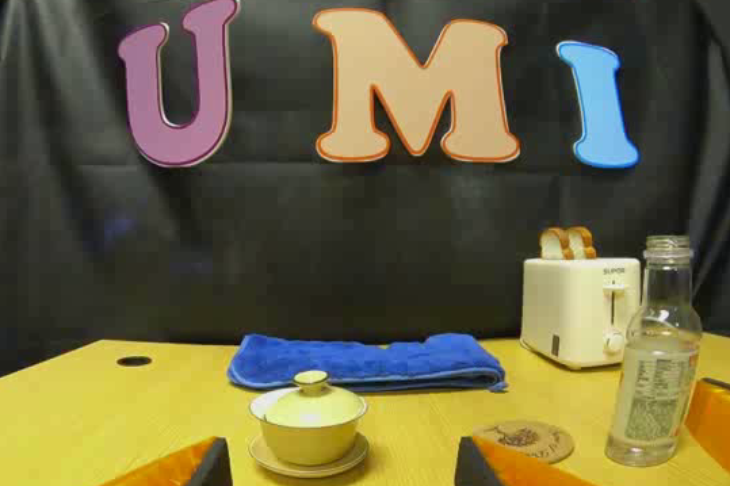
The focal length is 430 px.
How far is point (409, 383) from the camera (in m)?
0.457
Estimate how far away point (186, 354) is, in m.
0.645
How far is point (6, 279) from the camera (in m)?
0.587
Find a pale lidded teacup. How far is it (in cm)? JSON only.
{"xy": [309, 420], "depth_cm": 26.1}
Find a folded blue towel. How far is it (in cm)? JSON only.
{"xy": [365, 362], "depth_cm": 47.2}
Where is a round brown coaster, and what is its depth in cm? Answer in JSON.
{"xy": [526, 439], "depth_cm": 30.6}
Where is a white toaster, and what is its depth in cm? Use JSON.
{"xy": [578, 307], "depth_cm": 47.2}
